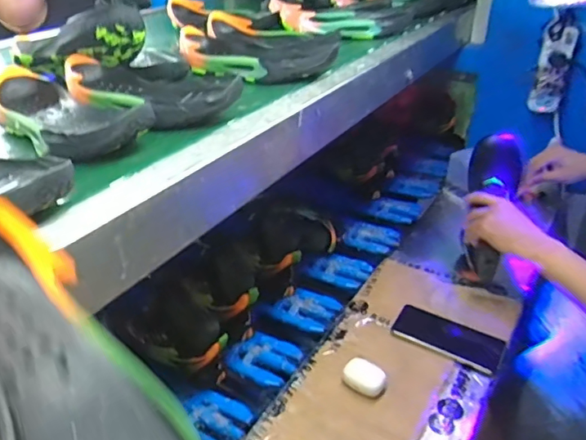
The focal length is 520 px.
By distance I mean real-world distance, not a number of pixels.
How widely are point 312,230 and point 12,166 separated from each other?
0.689m

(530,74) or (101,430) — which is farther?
(530,74)

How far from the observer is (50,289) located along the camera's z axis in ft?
0.956

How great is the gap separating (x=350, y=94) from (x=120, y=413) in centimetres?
61.1

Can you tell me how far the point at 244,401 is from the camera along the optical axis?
0.777 meters

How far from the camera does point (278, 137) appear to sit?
61.6cm

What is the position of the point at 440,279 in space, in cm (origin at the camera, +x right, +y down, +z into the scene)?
(26.3, 10.6, 96.8)

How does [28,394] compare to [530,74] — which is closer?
[28,394]

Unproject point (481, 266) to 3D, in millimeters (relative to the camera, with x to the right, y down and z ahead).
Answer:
(319, 78, 917)

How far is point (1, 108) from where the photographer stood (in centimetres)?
56.1

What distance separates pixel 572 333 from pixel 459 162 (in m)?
0.400

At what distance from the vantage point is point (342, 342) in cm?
81.8

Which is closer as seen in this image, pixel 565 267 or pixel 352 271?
pixel 565 267

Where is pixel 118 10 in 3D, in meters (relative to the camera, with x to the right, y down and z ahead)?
(-0.217, -0.260, 0.628)

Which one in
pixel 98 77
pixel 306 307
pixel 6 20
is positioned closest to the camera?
pixel 98 77

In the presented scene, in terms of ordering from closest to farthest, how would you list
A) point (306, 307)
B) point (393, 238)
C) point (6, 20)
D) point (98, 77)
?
point (98, 77)
point (306, 307)
point (393, 238)
point (6, 20)

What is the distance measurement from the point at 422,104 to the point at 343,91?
0.754 m

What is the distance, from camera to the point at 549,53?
115.6cm

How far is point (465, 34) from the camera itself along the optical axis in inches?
50.55

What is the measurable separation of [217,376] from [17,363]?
569 millimetres

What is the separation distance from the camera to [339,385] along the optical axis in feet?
2.451

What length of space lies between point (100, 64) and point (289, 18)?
0.418m

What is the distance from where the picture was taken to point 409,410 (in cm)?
72.8
